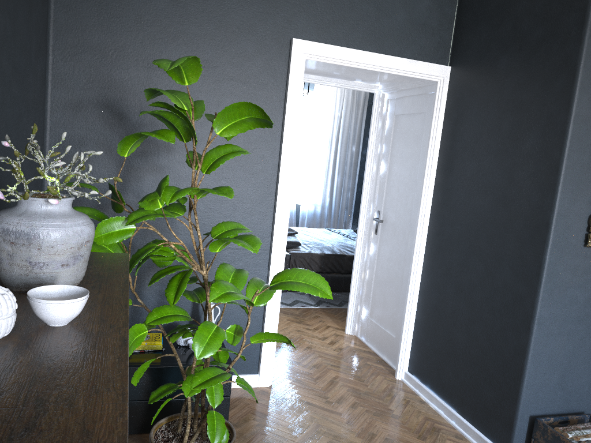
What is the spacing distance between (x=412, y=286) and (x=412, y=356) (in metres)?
0.51

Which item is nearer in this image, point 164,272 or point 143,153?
point 164,272

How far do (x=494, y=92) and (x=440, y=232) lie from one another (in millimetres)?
977

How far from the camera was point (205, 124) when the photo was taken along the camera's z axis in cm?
310

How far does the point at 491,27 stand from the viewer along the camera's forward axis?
3.12 metres

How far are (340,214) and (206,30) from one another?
5.64m

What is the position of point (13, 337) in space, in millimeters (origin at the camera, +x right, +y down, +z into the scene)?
(-539, 207, 979)

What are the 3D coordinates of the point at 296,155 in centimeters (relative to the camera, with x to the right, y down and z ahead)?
(1, -117, 803)

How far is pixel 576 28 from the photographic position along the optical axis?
252 centimetres

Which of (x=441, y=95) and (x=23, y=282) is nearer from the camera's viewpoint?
(x=23, y=282)

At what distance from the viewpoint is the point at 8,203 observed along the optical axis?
2074 mm

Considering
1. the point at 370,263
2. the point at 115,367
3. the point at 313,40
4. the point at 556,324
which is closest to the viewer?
the point at 115,367

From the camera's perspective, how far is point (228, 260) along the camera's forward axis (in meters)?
3.29

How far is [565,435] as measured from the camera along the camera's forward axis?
2550 mm

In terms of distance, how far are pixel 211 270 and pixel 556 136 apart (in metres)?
2.11

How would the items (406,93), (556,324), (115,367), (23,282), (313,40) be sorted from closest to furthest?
(115,367) < (23,282) < (556,324) < (313,40) < (406,93)

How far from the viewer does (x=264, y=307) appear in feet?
11.2

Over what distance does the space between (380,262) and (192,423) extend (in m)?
2.39

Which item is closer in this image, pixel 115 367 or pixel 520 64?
pixel 115 367

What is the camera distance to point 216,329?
2.07m

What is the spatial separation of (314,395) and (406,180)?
1.78m

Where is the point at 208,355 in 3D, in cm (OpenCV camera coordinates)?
(-33, 48, 196)

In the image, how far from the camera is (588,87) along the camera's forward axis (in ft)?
8.26
